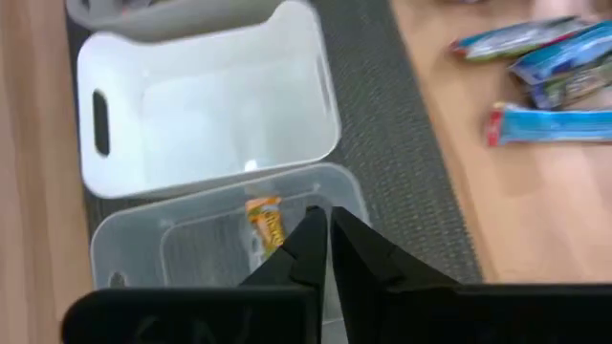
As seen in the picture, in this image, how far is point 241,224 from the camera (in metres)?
0.30

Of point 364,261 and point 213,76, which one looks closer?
point 364,261

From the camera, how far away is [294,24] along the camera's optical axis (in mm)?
272

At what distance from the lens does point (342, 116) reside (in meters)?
0.32

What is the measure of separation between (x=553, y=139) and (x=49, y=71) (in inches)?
20.51

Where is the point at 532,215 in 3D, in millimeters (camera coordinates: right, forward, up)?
(218, 295, -43)

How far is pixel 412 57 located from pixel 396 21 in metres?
0.04

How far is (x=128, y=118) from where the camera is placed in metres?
0.30

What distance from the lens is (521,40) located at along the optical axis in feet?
1.00

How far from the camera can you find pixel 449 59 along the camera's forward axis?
327 mm

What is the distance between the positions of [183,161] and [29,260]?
175 millimetres

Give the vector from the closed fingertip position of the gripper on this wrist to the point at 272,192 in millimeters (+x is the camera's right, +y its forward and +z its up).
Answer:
(-39, 171, -2)

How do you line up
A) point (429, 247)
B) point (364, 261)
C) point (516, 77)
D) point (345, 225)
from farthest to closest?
point (516, 77) > point (429, 247) > point (345, 225) > point (364, 261)

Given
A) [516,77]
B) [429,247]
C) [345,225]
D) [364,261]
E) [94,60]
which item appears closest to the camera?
[364,261]

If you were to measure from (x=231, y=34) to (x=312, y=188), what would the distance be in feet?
0.52

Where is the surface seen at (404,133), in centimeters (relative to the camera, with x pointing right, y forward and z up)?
(10.1, 31.3, 3.7)

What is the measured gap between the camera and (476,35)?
0.31m

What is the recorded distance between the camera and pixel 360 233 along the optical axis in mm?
83

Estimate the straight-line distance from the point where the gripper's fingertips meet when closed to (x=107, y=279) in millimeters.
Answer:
208

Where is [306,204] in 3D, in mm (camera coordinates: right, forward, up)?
(2, 299, -32)

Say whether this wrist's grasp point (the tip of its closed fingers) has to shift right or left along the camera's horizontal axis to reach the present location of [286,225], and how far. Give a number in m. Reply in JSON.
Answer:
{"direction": "left", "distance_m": 0.027}

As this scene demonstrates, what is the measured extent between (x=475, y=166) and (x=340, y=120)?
14.0 centimetres

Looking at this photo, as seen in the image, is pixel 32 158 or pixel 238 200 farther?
pixel 32 158

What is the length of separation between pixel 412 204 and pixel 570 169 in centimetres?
16.0

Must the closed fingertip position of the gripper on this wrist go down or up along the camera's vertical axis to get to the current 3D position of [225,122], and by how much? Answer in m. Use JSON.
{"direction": "up", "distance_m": 0.066}

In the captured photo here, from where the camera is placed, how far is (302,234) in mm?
82
